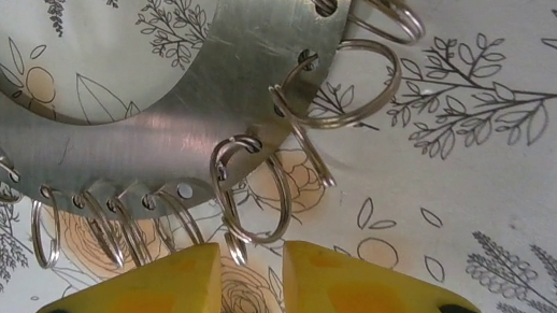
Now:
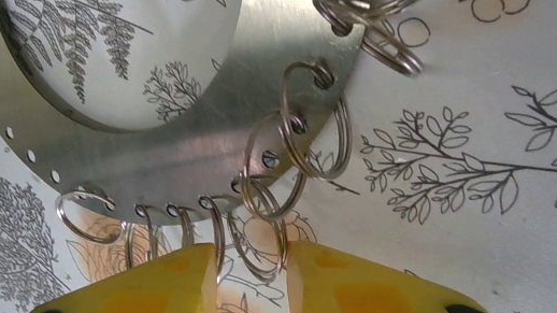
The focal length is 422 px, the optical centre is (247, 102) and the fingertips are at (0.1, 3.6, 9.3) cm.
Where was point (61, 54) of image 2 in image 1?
out of view
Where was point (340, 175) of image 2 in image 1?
[361, 112]
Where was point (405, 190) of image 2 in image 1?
[429, 124]
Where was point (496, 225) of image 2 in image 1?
[521, 157]
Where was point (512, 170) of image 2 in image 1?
[543, 99]
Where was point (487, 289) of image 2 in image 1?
[505, 224]
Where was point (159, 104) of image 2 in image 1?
[155, 36]
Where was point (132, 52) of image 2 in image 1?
out of view
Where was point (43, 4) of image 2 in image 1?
out of view
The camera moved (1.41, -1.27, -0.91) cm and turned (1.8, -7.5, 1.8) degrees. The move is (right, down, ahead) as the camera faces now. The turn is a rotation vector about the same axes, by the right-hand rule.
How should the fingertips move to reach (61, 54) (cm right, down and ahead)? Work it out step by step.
Same point in image 1: out of view, so can't triangulate
Estimated depth ≈ 12.4 cm
Right of the camera = (x − centre x) × depth ÷ focal length = (61 − 247) × 12.4 ÷ 422 = -5.5 cm
Down from the camera = (y − centre y) × depth ÷ focal length = (54 − 102) × 12.4 ÷ 422 = -1.4 cm
Offset = (right, down, depth) − fingertips = (-5.5, -1.4, 12.4) − (0.1, 3.6, 9.3) = (-5.6, -5.0, 3.1) cm
Would closing now pinch that exact spot? no
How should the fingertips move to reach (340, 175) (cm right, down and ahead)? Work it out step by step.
Same point in image 1: (361, 112)
Lens distortion: small
Corrected for the turn = (361, 112) rotated by (-1.8, 7.5, -1.8) degrees = (423, 121)
Disparity in x = 423 − 340 = 83 px
Pixels from centre = 423 − 247 = 176 px
Depth = (focal length × move right − pixels from centre × move ahead) ÷ disparity = (422 × 1.41 − 176 × (-0.91)) ÷ 83 = (595.02 − (-160.16)) ÷ 83 = 755.18 ÷ 83 = 9.1 cm
Right of the camera = (x − centre x) × depth ÷ focal length = (340 − 247) × 9.1 ÷ 422 = 2.0 cm
Down from the camera = (y − centre y) × depth ÷ focal length = (175 − 102) × 9.1 ÷ 422 = 1.6 cm
Offset = (right, down, depth) − fingertips = (2.0, 1.6, 9.1) − (0.1, 3.6, 9.3) = (1.9, -2.0, -0.2) cm
Would closing now pinch that exact spot? no
